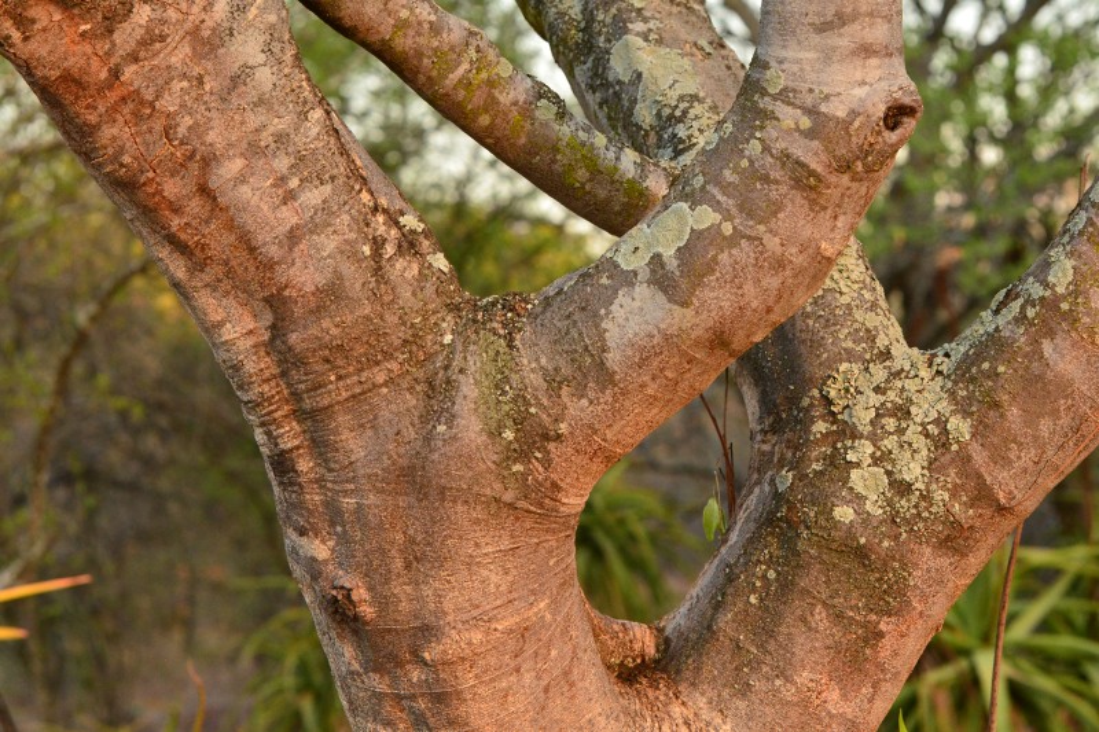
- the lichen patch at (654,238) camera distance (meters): 1.20
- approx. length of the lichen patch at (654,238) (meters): 0.07
